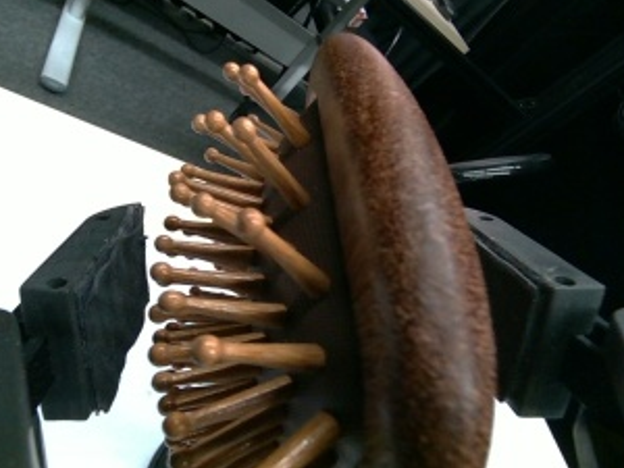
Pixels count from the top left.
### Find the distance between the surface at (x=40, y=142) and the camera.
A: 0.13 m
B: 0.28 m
B: 0.28 m

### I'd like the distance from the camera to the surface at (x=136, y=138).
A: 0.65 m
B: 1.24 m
B: 1.24 m

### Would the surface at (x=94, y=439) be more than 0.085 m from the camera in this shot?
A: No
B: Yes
B: Yes

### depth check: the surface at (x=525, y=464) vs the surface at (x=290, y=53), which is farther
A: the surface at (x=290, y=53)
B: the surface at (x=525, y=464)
A: the surface at (x=290, y=53)

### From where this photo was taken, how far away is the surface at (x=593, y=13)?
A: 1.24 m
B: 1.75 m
A: 1.24 m

